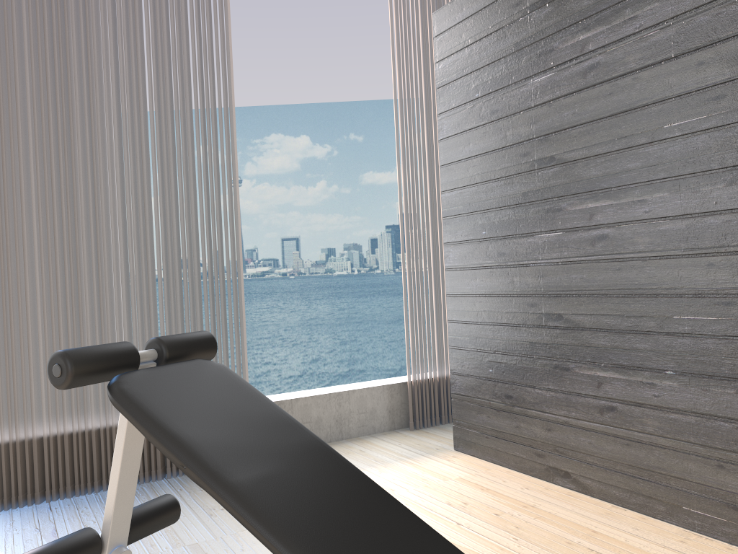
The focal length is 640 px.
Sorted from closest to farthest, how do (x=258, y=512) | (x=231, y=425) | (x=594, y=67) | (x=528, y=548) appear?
(x=258, y=512) < (x=231, y=425) < (x=528, y=548) < (x=594, y=67)

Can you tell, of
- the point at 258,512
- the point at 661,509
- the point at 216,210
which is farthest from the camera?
the point at 216,210

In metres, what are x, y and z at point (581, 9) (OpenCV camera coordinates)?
(0.78, -0.98, 2.34)

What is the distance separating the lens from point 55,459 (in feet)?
8.81

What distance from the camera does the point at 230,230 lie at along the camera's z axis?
3.07m

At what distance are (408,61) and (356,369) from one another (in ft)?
96.1

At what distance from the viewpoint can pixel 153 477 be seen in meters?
2.86

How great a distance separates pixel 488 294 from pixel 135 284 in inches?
62.0

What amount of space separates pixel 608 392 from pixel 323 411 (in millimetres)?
1565

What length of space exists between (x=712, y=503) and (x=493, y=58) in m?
1.90

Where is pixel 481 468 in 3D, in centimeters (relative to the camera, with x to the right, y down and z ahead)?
(49, 84, 282)

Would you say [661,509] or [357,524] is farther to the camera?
[661,509]

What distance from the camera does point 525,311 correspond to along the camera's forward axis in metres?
2.66

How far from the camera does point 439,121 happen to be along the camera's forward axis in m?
3.12

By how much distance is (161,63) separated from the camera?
2931 mm

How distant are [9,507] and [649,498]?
96.7 inches

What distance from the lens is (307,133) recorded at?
3233 centimetres

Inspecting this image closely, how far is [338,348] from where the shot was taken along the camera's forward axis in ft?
106

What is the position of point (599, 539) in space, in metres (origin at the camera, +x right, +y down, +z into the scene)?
(0.73, 0.83, 2.03)

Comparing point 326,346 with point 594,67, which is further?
point 326,346

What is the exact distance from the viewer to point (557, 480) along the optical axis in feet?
8.36

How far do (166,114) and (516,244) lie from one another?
170 centimetres

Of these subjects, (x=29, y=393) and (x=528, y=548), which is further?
(x=29, y=393)
